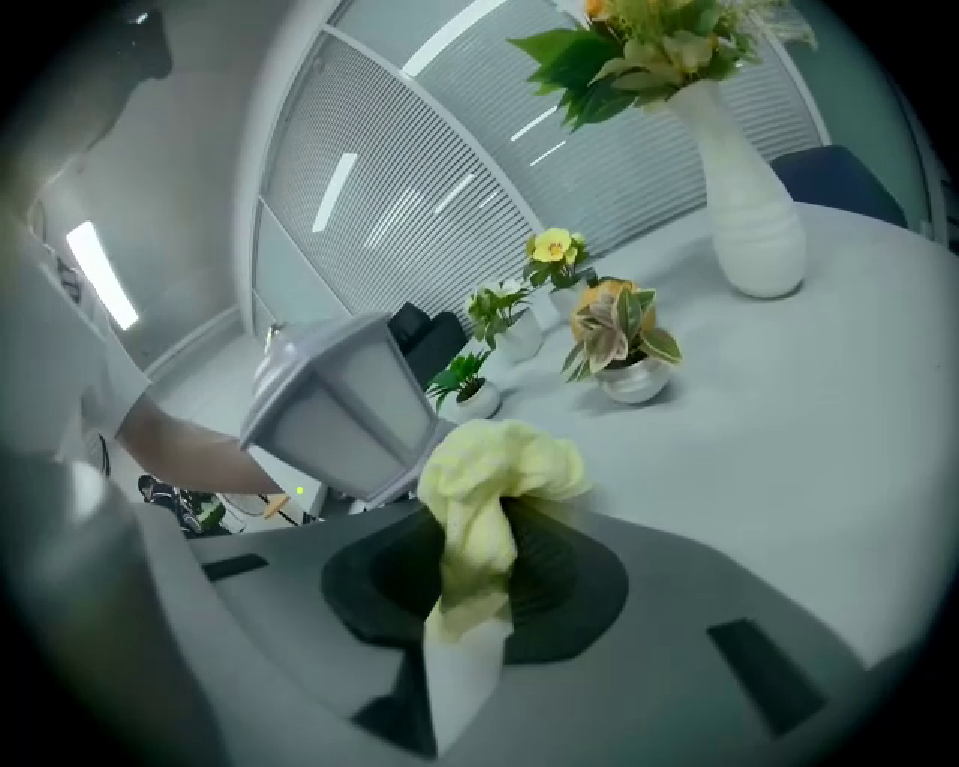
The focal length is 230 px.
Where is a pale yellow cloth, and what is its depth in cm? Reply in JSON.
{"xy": [487, 462], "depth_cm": 9.1}
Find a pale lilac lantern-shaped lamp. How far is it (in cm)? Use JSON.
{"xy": [340, 408], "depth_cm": 6.6}
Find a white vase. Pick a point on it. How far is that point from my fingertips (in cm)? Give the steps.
Where the fingertips would meet: at (463, 488), depth ≈ 10.7 cm
White vase: at (520, 339), depth ≈ 35.8 cm
Ahead = object depth - fingertip depth = 35.8 - 10.7 = 25.1 cm
Right of the fingertips ≈ 7.7 cm
Down from the fingertips ≈ -12.2 cm
Total distance = √(ahead² + right² + down²) = √(25.1² + 7.7² + (-12.2)²) = 29.0 cm
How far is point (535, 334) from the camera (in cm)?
37.2
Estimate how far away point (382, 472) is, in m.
0.08
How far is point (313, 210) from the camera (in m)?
0.87
